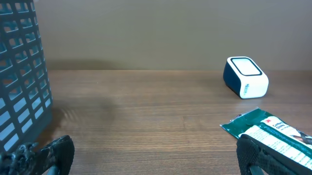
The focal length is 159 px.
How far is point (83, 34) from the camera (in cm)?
55.9
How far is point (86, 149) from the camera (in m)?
0.296
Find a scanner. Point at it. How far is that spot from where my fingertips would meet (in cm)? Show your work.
Where the fingertips would meet: pixel (155, 143), depth: about 9.5 cm
Scanner: pixel (246, 77), depth: about 44.2 cm
Forward = object depth - fingertip depth = 44.2 - 9.5 = 34.7 cm
Right of the fingertips: about 25.2 cm
Down from the fingertips: about -6.4 cm
Straight-line distance = sqrt(forward^2 + right^2 + down^2) = sqrt(34.7^2 + 25.2^2 + (-6.4)^2) = 43.4 cm
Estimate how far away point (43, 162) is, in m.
0.069
